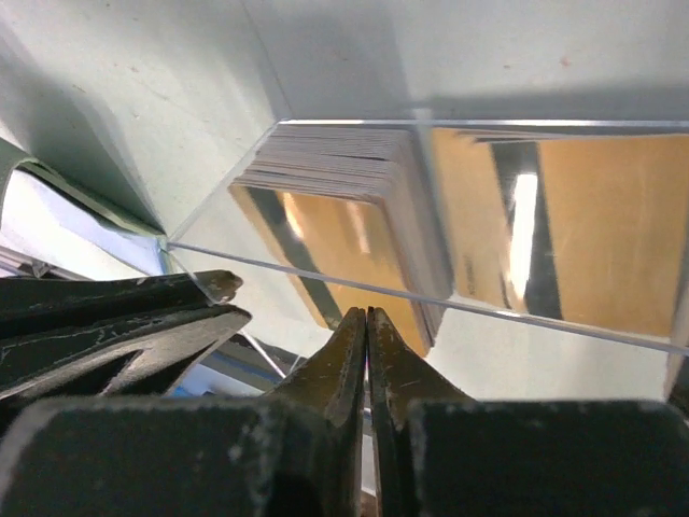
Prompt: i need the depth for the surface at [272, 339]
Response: 15 in

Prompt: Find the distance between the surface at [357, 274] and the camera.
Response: 6 in

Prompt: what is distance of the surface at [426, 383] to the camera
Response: 3 in

